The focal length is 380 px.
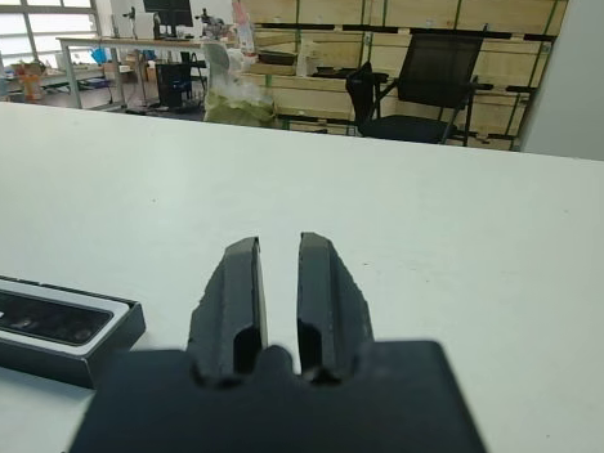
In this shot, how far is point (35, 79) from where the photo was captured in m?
3.626

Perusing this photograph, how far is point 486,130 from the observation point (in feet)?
8.146

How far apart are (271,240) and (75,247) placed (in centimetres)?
16.4

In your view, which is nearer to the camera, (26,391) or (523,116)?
(26,391)

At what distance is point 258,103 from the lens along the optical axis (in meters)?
2.450

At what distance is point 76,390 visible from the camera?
0.183 metres

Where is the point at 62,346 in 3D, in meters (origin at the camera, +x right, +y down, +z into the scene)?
(-0.120, 0.060, 0.182)

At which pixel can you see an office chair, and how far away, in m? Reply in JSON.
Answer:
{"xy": [419, 84], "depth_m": 2.222}

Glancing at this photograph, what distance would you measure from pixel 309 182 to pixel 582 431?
1.148 feet

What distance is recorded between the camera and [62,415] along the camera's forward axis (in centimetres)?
17.0

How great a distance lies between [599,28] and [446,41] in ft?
2.442

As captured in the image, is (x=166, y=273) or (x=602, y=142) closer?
(x=166, y=273)

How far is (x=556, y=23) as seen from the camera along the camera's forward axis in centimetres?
220.6

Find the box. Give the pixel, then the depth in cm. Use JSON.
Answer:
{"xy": [13, 349], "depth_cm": 18.3}

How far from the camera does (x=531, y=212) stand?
1.368ft

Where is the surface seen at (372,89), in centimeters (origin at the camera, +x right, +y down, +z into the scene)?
(37.7, -72.9, 213.9)

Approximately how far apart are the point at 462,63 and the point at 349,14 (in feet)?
2.648

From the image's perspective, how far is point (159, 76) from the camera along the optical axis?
12.181 ft

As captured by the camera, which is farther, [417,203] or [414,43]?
[414,43]
